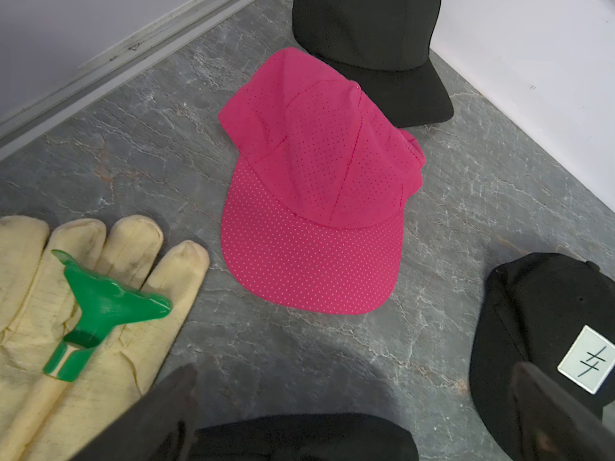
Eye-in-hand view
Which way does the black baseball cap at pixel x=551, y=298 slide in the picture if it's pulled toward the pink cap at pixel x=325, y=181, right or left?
Left
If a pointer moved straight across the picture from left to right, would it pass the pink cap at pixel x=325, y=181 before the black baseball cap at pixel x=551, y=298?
Yes
